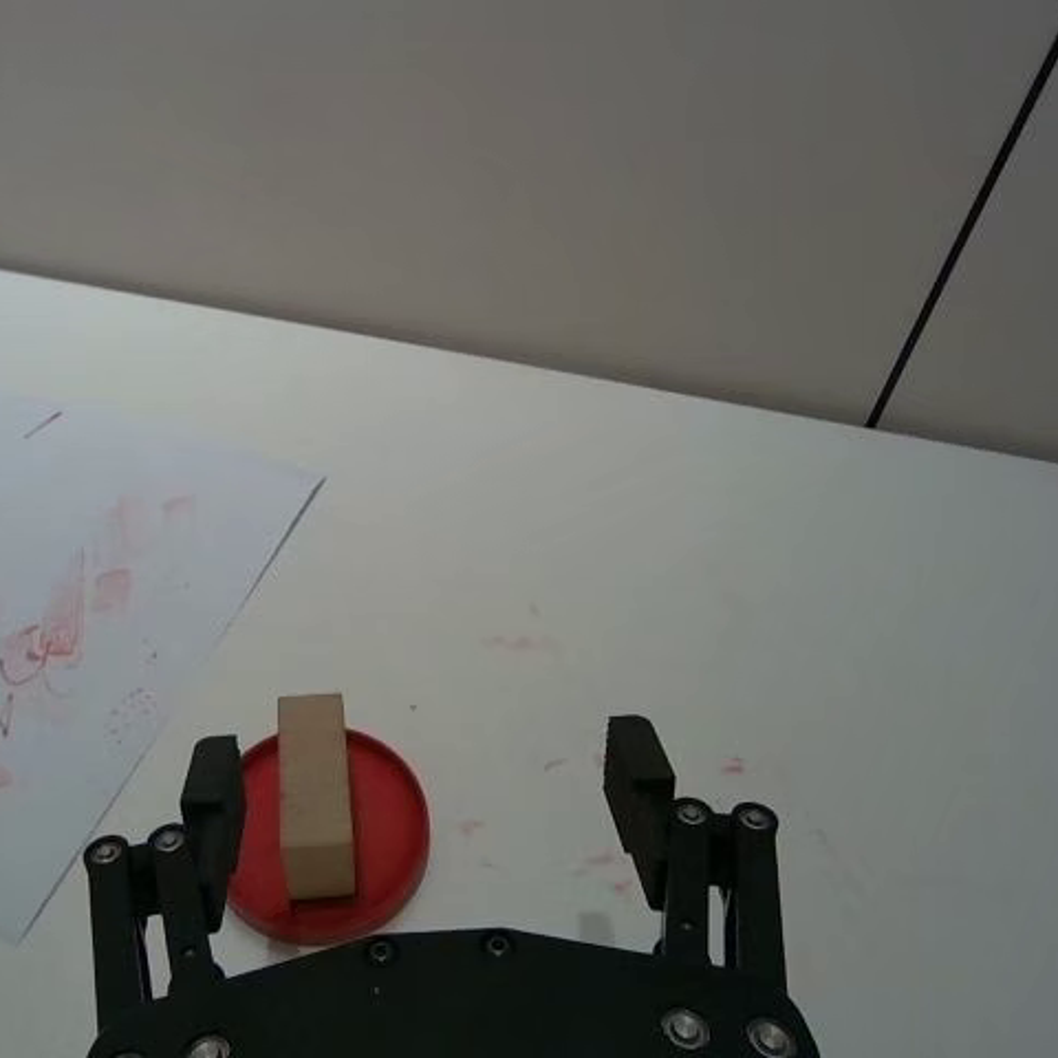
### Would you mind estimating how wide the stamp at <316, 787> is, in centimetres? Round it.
2 cm

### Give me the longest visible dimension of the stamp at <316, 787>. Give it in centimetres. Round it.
6 cm

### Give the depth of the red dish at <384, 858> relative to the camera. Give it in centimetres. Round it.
27 cm

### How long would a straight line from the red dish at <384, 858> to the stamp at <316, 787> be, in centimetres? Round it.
4 cm

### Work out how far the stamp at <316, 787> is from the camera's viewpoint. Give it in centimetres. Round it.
24 cm

